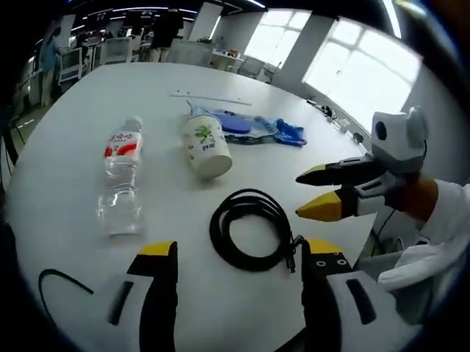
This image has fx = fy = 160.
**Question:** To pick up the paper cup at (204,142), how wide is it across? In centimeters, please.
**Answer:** 5 cm

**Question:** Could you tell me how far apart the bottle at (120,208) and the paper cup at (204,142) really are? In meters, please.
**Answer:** 0.13 m

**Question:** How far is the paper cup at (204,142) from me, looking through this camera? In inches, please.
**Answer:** 8 in

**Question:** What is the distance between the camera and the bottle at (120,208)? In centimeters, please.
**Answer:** 12 cm

